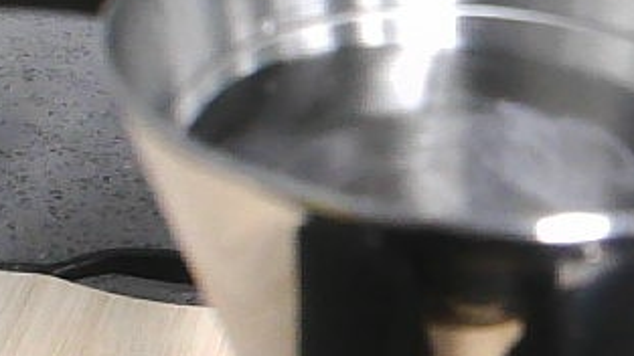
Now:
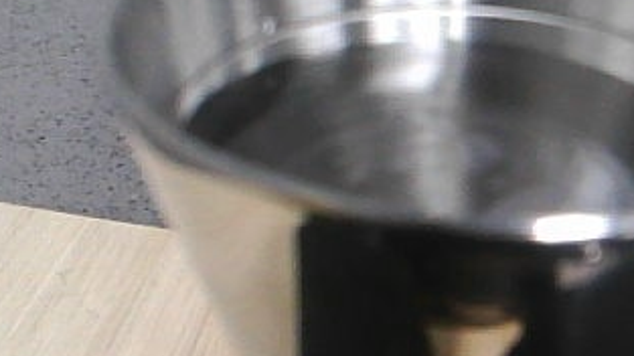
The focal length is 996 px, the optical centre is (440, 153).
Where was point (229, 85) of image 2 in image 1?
moved
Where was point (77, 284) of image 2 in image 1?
out of view
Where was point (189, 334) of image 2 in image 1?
out of view
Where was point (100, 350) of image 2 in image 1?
out of view
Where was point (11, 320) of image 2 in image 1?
out of view
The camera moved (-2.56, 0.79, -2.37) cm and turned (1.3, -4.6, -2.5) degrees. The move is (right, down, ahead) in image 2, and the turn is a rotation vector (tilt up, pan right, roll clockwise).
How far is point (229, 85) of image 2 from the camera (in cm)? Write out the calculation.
Match in image 1: it moved, so can't triangulate
Depth by eye ≈ 10.3 cm
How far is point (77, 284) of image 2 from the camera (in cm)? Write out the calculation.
Match in image 1: out of view, so can't triangulate
Depth by eye ≈ 27.6 cm
